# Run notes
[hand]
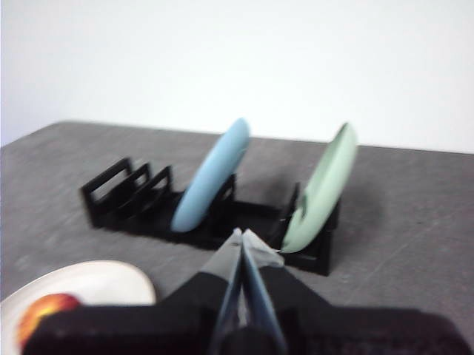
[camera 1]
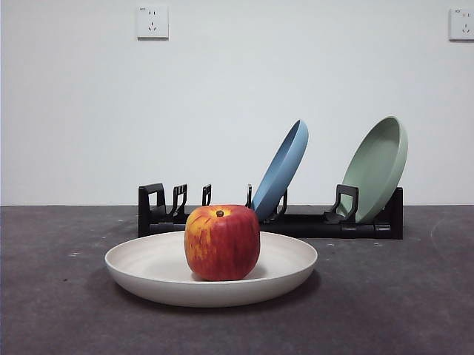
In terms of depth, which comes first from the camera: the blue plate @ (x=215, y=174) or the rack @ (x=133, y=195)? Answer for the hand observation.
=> the blue plate
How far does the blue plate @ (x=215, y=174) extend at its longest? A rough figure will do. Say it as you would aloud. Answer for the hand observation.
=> nineteen centimetres
